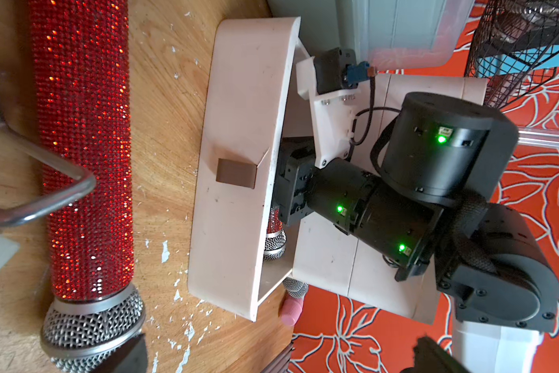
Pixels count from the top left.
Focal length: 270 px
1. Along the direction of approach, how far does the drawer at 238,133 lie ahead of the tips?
The axial distance from the jaws to the drawer at 238,133 is 0.179 m.
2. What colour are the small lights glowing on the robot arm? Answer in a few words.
Bright green
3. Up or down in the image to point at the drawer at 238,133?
From the wrist cam's viewpoint, getting the tool on the drawer at 238,133 means going up.
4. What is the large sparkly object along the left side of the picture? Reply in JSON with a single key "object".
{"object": "microphone"}
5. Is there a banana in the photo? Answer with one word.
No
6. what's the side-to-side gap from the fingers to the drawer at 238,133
Taken left-right from the claw, the drawer at 238,133 is located 0.033 m left.
